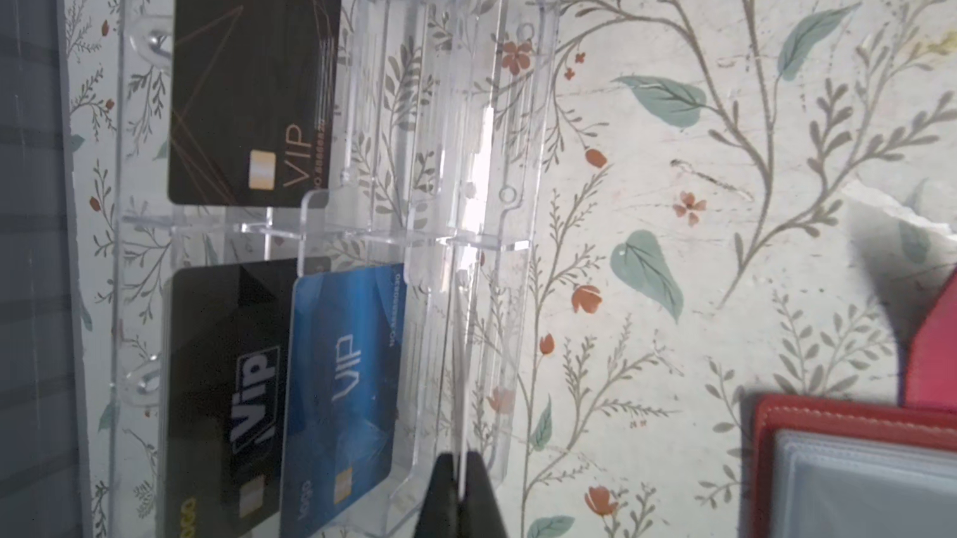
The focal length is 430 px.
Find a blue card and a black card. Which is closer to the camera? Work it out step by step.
Blue card: at (340, 399), depth: about 14.9 cm
Black card: at (254, 31), depth: about 12.3 cm
Comparison: 12.3 < 14.9
Closer to the camera: black card
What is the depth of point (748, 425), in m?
0.16
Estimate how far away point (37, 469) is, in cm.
31.3
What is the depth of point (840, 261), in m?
0.14
